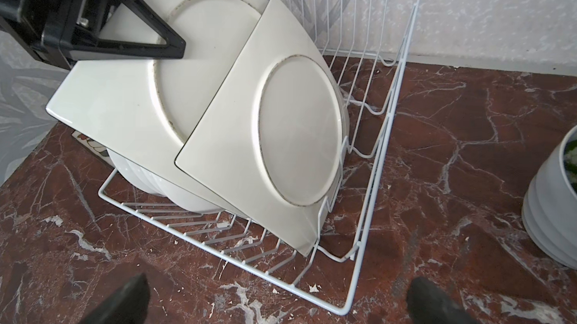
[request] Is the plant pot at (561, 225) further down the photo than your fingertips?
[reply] No.
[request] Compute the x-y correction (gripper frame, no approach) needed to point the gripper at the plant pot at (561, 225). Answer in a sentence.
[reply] The gripper should go 268 mm right and 88 mm down.
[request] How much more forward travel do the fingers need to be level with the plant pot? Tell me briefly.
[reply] 117 mm from the fingertips.
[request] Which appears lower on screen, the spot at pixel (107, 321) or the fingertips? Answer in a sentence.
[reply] In the photo, the spot at pixel (107, 321) appears lower than the fingertips.
